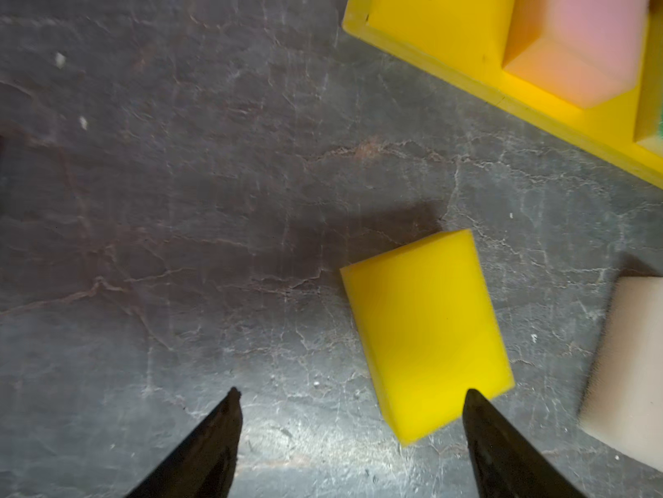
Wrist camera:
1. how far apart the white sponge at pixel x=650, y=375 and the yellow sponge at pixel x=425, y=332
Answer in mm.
Best guess: 168 millimeters.
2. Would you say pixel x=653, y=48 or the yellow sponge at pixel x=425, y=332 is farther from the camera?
Probably pixel x=653, y=48.
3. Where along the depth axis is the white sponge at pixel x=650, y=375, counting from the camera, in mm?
Depth: 167 millimeters.
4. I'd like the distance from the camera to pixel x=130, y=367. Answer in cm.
It's about 14.4 centimeters away.
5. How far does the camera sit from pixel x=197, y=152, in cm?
Estimated at 15.2 centimeters.
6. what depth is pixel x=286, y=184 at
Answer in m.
I'd say 0.159 meters.
